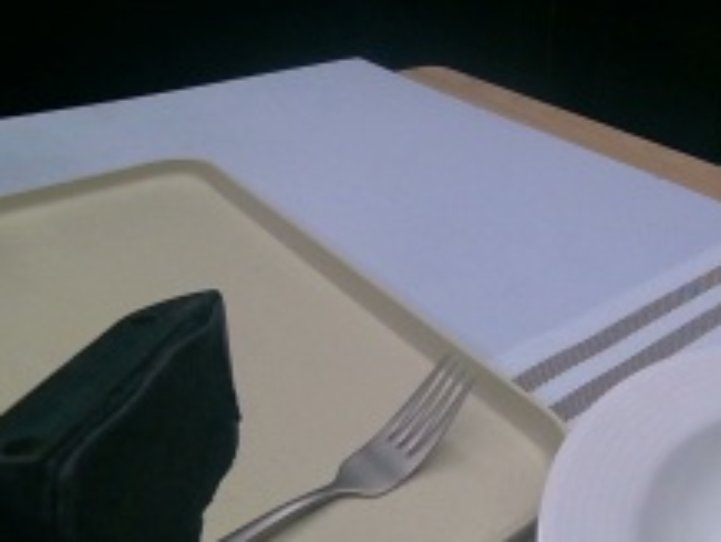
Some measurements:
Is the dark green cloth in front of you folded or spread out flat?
The dark green cloth is folded.
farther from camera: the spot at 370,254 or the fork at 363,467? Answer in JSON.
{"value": "spot at 370,254"}
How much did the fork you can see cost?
I can't tell what the fork cost from a photo.
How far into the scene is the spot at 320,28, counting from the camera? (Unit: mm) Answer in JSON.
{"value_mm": 877}
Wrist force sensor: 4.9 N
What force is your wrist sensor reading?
My wrist force sensor reads 4.9 N.
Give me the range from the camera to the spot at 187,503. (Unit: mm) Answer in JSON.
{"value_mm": 80}
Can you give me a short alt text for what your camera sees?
A table corner with a dark folded cloth and a metal utensil on a cream tray, beside part of a round white dish.
